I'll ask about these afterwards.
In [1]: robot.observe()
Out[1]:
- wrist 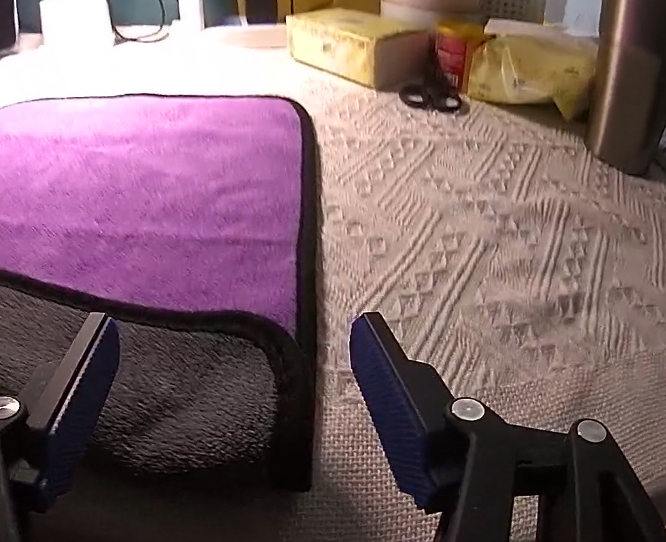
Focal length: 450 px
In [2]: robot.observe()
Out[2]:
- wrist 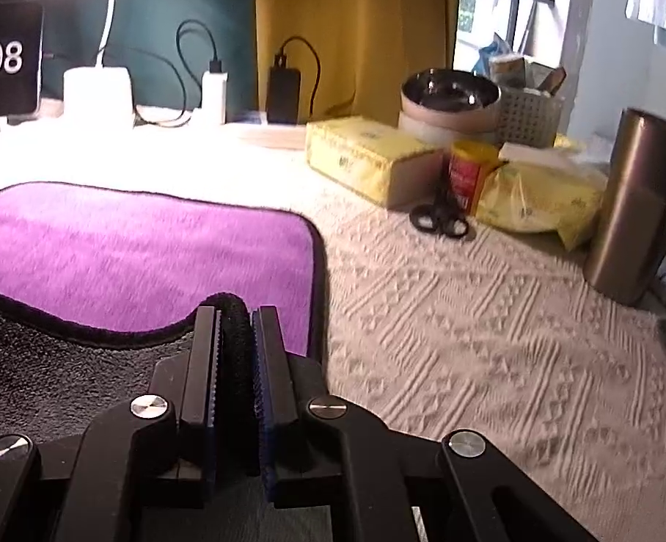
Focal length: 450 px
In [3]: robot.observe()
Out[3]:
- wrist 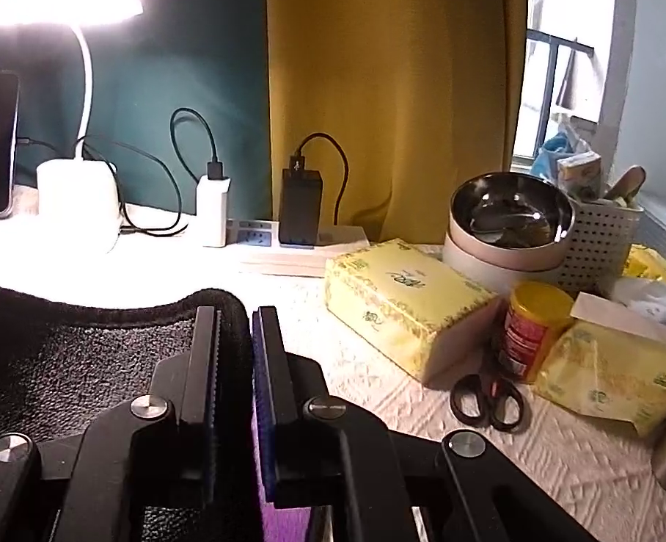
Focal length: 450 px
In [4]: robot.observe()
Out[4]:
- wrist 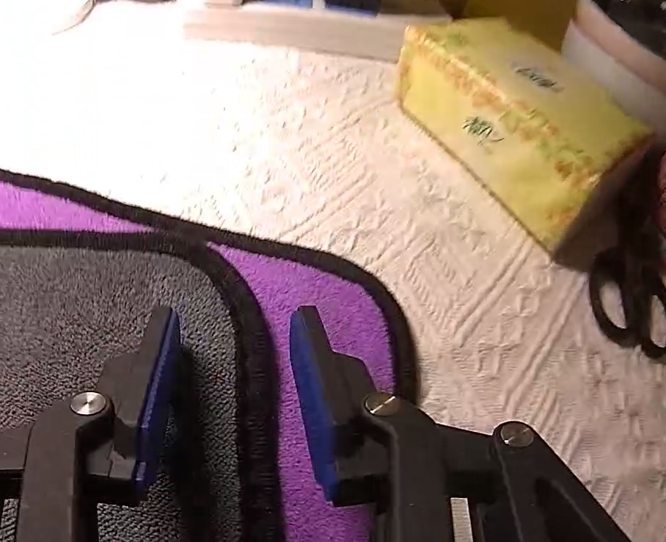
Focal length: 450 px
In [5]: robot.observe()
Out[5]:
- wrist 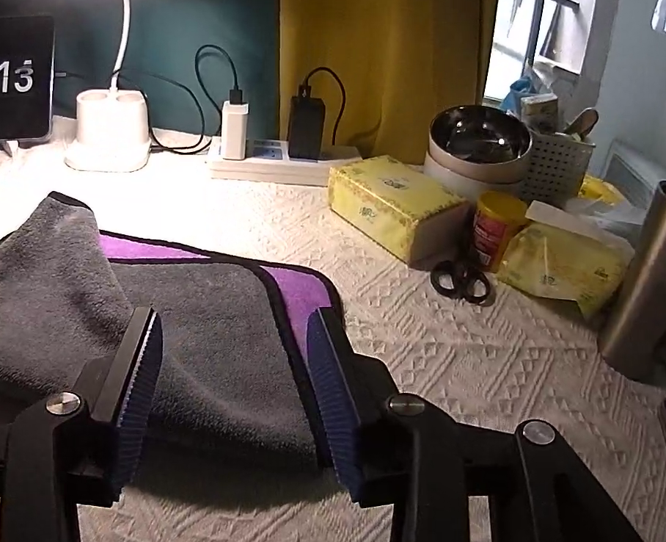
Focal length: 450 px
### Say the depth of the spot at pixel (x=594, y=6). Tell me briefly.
166.6 cm.

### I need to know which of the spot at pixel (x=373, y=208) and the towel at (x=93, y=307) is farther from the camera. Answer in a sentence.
The spot at pixel (x=373, y=208) is the more distant one.

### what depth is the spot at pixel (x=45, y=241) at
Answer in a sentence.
That's 31.7 cm.

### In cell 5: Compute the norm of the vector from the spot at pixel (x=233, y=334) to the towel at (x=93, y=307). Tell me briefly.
9.8 cm

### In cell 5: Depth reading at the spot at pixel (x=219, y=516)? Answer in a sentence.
I'd say 21.2 cm.

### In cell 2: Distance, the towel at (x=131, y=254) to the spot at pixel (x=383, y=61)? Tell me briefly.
~40.4 cm

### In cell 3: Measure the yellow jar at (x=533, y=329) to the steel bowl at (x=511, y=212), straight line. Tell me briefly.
About 13.4 cm.

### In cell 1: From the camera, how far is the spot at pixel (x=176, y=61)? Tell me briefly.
43.3 cm from the camera.

